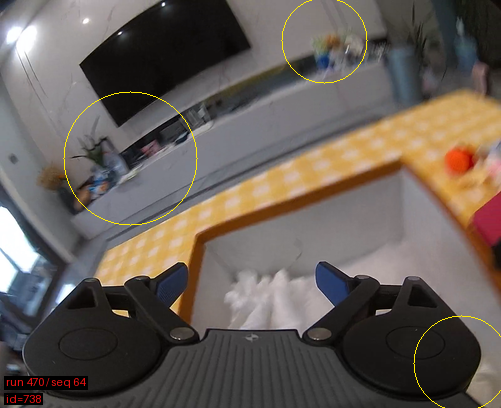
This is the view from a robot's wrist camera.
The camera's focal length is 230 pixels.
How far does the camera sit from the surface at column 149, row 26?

1.13 m.

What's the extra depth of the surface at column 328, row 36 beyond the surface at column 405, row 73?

0.23 m.

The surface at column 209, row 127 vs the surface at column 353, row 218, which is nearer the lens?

The surface at column 353, row 218.

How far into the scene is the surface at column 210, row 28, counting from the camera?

1.20 m.

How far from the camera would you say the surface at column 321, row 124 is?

1.52 m.

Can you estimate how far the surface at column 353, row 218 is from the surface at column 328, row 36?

1.77 m.

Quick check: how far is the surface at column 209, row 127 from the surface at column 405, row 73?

1.44 m.

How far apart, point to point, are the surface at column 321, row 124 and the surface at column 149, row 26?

1.42 m.

